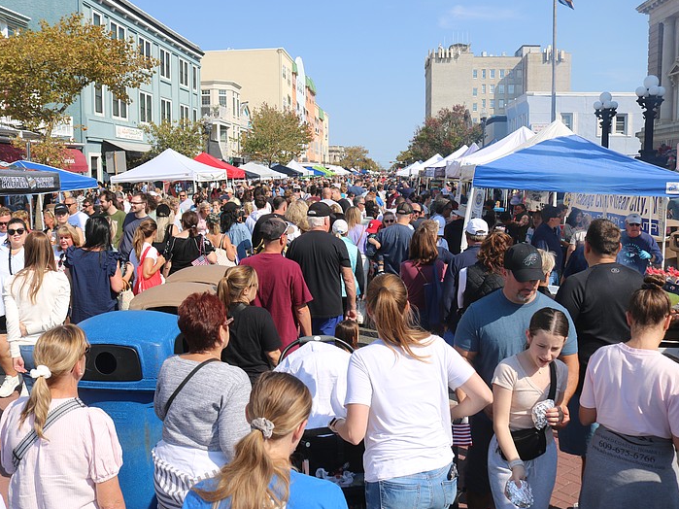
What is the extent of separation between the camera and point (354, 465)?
3688 millimetres

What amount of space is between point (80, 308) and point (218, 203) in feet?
28.8

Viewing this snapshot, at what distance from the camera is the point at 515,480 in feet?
10.5

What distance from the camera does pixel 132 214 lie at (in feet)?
34.5

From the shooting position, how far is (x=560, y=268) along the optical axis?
1024cm

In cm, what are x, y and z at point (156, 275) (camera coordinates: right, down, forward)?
(-209, 24, 748)

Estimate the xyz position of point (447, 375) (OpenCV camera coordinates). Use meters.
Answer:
(0.50, 0.56, 3.07)

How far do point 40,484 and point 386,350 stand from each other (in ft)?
5.21

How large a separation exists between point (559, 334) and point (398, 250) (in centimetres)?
508

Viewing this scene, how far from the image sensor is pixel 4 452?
2.83 m

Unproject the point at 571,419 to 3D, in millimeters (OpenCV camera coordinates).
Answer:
(1617, 1147, 4615)

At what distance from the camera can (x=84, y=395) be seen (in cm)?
396

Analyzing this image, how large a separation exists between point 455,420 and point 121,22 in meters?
37.6

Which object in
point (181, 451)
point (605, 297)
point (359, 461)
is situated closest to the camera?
point (181, 451)

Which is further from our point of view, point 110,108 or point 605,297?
point 110,108

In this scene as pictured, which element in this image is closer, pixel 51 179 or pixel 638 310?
pixel 638 310

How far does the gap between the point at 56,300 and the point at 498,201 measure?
21.4m

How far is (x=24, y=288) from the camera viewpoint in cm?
524

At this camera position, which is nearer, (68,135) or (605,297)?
(605,297)

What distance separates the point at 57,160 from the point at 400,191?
13169 millimetres

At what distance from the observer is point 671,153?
3652 centimetres

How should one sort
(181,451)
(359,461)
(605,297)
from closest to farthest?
(181,451) < (359,461) < (605,297)

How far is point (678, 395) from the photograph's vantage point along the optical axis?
3.14 metres
